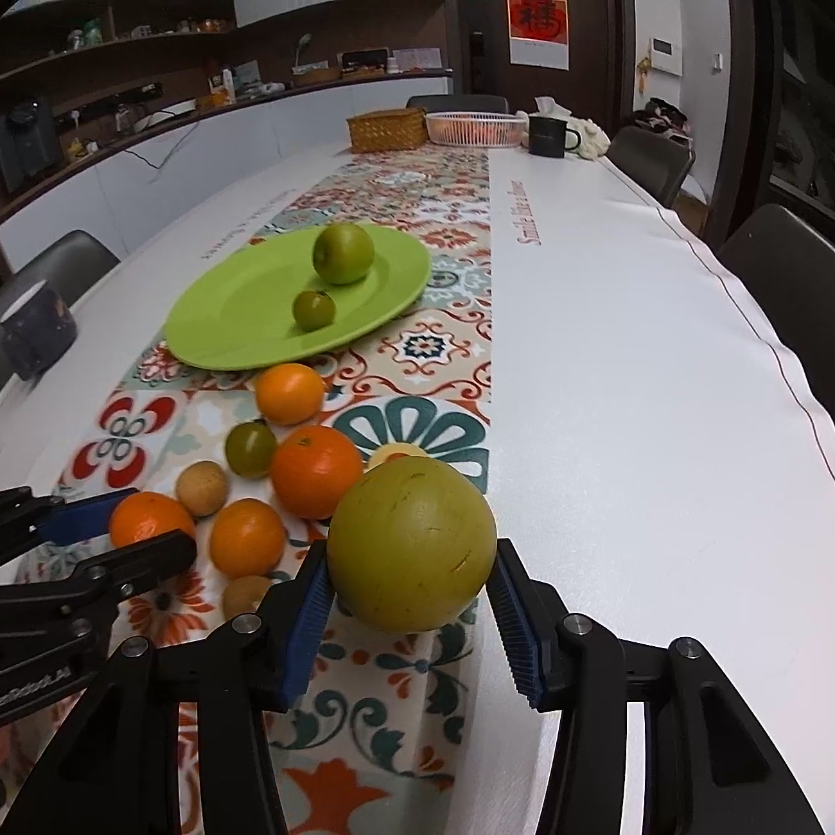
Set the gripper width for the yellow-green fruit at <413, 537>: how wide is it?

around 4.7 cm

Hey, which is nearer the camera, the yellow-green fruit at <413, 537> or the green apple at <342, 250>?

the yellow-green fruit

